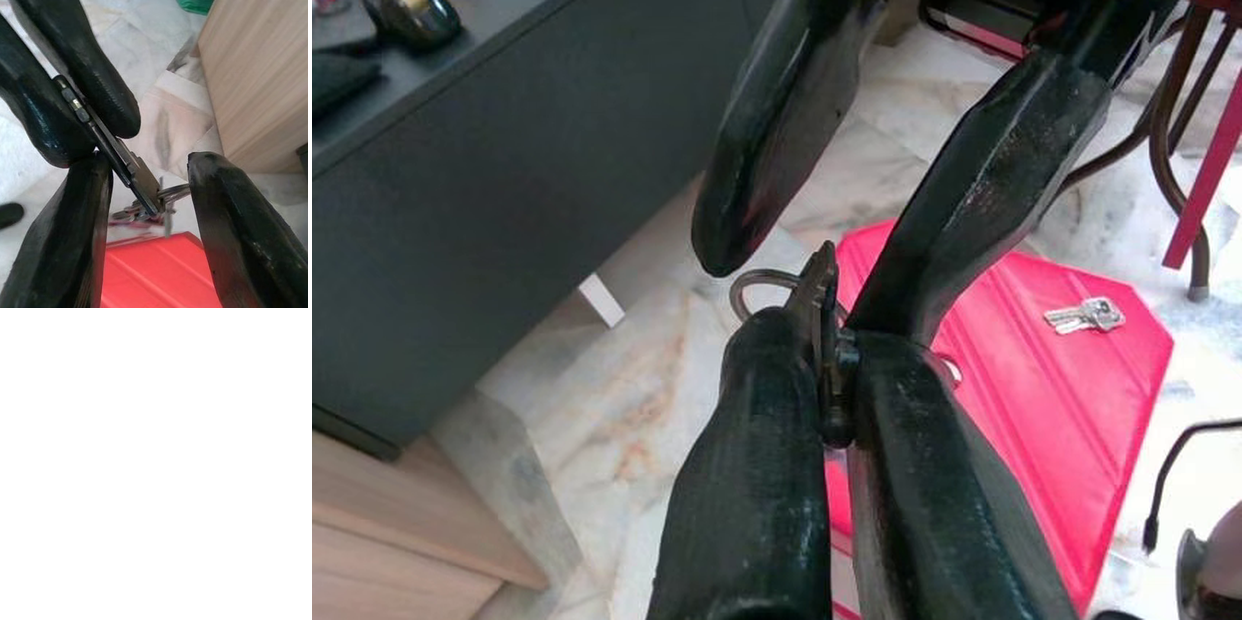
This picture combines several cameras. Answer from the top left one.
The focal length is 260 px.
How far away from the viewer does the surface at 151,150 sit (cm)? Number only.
90.2
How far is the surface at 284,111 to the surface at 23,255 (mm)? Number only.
641
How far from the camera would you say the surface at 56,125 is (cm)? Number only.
7.9
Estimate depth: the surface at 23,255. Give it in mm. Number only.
61
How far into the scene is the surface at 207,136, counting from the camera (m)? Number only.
0.977
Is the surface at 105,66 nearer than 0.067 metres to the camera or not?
no
